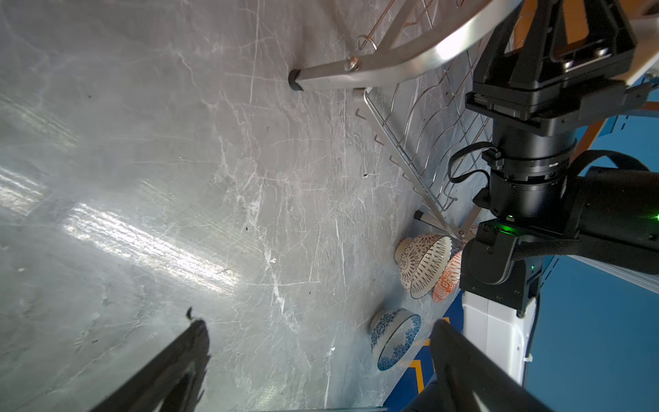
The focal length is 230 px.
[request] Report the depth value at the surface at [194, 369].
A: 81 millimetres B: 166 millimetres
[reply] A
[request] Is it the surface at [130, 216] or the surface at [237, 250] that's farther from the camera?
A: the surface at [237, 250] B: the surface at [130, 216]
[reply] A
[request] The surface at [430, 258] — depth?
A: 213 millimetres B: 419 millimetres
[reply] B
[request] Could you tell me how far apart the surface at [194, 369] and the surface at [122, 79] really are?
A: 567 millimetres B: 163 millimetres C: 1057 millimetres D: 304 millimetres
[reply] B
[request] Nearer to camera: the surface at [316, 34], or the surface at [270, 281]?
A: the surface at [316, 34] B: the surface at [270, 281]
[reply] A
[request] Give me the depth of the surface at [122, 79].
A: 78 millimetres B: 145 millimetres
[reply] B
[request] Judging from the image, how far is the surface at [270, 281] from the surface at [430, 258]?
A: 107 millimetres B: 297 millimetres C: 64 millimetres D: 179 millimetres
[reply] B
